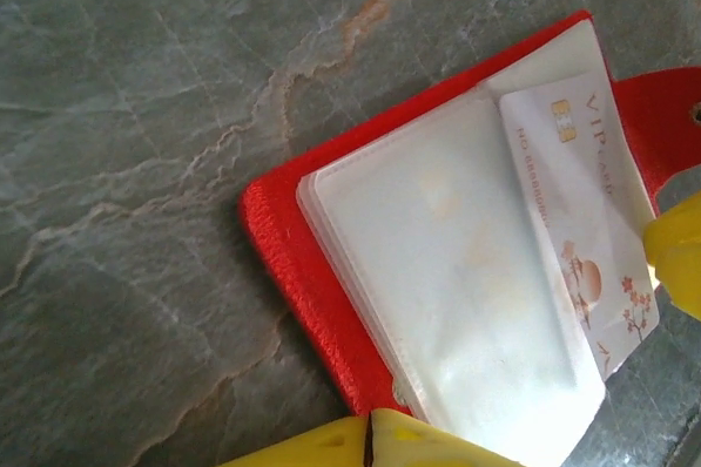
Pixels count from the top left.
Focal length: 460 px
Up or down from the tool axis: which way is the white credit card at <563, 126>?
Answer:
The gripper should go up.
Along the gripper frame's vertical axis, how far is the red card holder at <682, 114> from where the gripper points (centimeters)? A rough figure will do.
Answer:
You'd move 5 cm up.
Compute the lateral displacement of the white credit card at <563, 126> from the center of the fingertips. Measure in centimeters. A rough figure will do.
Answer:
Should be 6 cm to the right.
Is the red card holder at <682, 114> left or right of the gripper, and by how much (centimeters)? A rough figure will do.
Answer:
Best guess: 12 cm to the right.
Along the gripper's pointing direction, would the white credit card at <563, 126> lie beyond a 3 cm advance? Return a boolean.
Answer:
true
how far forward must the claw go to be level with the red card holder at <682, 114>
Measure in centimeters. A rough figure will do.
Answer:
Still 12 cm.
